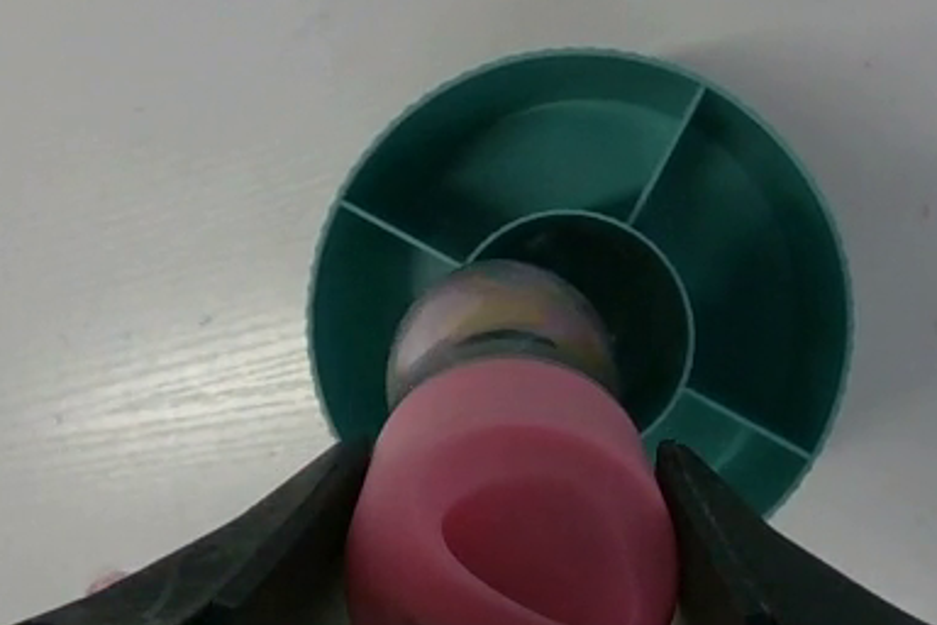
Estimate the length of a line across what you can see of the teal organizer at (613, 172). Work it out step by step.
Physical size: about 14.1 cm
Opposite edges: (331, 216), (849, 312)
Size in pixels = sqrt((849 - 331)^2 + (312 - 216)^2) = 527 px
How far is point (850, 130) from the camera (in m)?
0.341
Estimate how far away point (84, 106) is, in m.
0.364
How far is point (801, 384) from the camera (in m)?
0.266
